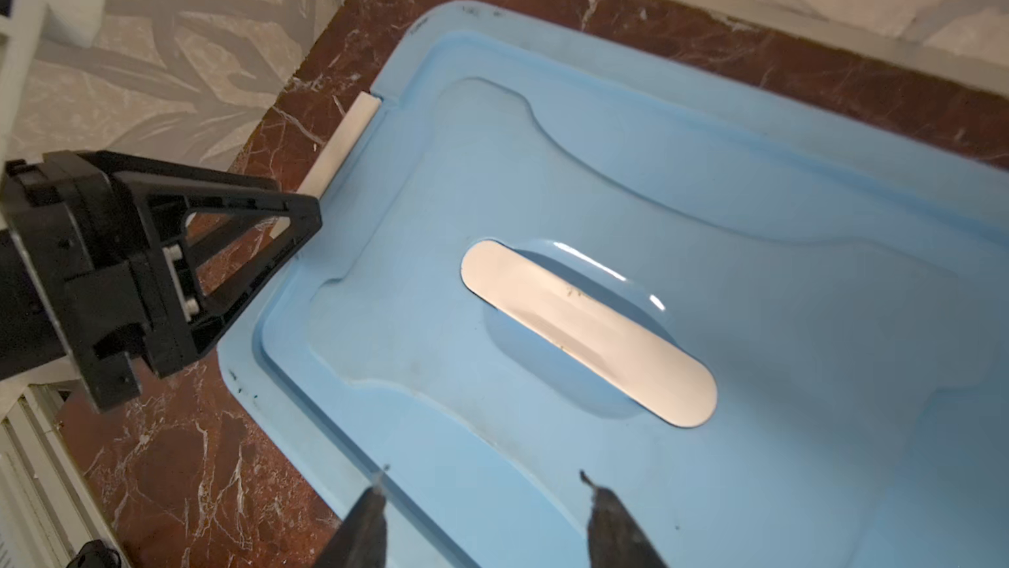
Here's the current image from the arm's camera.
Question: To bring the white handle horizontally closer to the blue lid, is moving it leftward in the image the wrong way?
Answer: yes

Question: If I push the white handle from its right side, will it move away from the centre or toward the centre of the photo?
Answer: toward the centre

Question: For someone behind the camera facing the same way, is the blue lid on their right-hand side?
Answer: yes

